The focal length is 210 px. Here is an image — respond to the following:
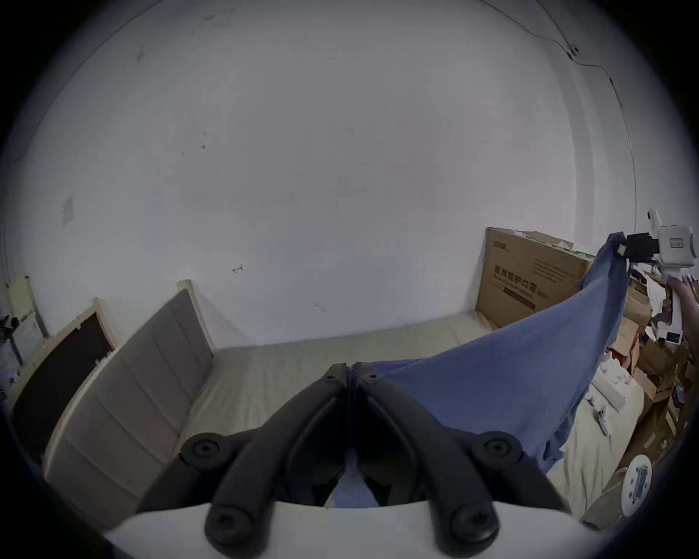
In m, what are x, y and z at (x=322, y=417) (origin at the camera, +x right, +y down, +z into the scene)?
(-0.010, 0.053, 0.069)

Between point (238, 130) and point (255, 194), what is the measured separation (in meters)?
0.29

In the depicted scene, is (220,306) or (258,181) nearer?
(258,181)

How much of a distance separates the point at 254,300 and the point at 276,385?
38.4cm

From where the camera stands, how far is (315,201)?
77.7 centimetres

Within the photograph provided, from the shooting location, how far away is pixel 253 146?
648 mm

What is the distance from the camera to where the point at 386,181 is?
31.30 inches

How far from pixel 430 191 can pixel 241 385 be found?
1.16 metres

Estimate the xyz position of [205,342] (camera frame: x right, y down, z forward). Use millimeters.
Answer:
(-693, 298, 814)

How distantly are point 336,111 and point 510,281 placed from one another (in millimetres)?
1120

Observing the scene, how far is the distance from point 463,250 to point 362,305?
0.60 metres

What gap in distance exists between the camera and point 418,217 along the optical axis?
0.87 meters

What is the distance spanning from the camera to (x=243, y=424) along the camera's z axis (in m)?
0.52

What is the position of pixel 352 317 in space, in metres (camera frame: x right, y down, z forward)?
(0.015, 0.177, 0.985)

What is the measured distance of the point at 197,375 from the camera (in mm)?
669

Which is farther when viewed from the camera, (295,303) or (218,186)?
(295,303)

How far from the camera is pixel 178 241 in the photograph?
70.8 centimetres

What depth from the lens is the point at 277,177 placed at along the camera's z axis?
71.6 centimetres

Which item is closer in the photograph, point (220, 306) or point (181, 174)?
point (181, 174)

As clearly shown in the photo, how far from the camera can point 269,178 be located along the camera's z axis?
27.97 inches

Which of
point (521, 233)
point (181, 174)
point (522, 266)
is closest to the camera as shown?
point (181, 174)

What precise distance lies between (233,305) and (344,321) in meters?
0.54

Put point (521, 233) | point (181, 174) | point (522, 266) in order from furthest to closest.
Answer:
point (521, 233) > point (522, 266) > point (181, 174)
